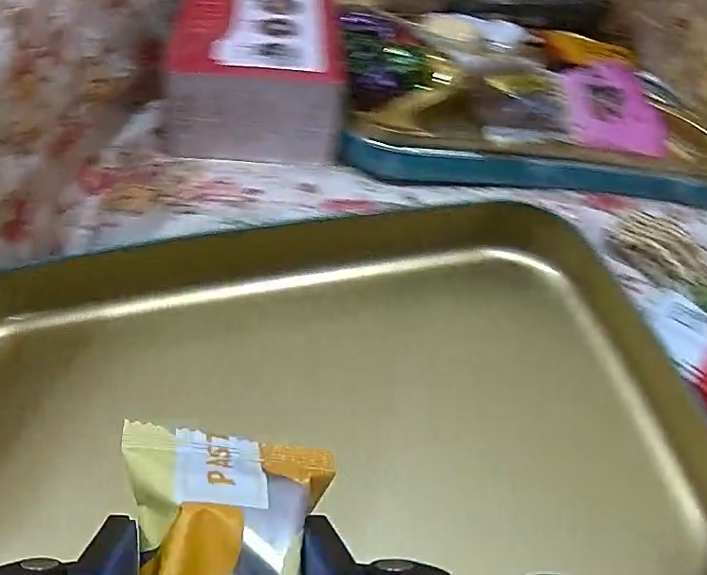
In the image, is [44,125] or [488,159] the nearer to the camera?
[44,125]

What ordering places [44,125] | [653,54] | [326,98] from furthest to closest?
[653,54], [326,98], [44,125]

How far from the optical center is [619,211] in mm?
405

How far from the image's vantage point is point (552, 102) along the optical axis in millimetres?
401

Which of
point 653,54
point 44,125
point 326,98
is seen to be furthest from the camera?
point 653,54

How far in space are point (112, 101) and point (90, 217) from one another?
0.077m

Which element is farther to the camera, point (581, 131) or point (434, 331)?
point (581, 131)

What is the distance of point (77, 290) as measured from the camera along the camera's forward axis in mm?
302

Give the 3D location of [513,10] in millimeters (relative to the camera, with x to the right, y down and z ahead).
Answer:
(127, -209, 498)

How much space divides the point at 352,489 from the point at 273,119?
22.0 centimetres

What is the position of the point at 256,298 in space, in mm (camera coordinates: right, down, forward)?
(-45, 5, 327)

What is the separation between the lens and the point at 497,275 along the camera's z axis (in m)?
0.353

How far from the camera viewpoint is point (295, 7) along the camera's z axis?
42.9 cm

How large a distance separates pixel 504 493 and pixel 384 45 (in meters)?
0.281

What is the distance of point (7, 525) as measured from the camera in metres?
0.230

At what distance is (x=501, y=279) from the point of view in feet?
1.151

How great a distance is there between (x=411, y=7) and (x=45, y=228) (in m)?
0.342

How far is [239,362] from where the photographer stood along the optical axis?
0.986 ft

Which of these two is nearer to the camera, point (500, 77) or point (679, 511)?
point (679, 511)

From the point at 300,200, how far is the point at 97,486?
20.0cm

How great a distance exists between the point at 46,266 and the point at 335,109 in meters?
0.185

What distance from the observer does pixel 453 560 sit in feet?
0.803

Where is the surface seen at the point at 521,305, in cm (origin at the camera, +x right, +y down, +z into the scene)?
(8.3, 0.7, 34.1)
